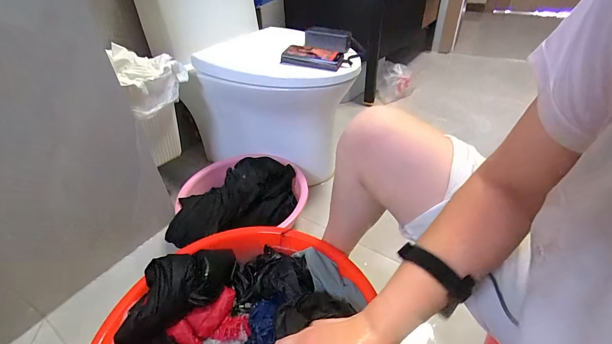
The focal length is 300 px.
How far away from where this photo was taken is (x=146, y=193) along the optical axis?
88.4 centimetres

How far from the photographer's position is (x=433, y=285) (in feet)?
1.050

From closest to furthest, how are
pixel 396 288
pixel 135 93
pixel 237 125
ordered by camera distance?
pixel 396 288 < pixel 135 93 < pixel 237 125

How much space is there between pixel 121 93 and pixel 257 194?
41.8 centimetres

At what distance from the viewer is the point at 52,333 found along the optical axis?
2.302 feet

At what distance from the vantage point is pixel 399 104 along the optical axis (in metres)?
1.618

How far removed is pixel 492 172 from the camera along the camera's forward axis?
318 mm

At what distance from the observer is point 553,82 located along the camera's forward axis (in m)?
0.241

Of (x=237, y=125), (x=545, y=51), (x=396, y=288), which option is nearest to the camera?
(x=545, y=51)

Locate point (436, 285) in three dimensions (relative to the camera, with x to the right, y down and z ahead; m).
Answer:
(0.139, 0.120, 0.320)

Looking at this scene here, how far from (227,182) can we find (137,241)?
12.42 inches

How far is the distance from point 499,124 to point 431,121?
0.820ft

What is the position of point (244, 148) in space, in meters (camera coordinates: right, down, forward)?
(-0.226, -0.085, 1.112)

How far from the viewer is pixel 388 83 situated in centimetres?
148.6

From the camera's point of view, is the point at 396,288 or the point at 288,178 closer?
the point at 396,288

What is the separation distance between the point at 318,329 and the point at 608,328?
0.241 meters

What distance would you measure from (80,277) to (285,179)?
1.915ft

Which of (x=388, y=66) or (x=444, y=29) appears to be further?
(x=444, y=29)

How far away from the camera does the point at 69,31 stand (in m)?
0.659

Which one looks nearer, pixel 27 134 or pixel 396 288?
pixel 396 288

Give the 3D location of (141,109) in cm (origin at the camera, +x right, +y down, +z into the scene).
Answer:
(-42.7, -16.1, 78.1)

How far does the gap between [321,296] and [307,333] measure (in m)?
0.232

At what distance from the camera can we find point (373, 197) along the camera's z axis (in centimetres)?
49.0
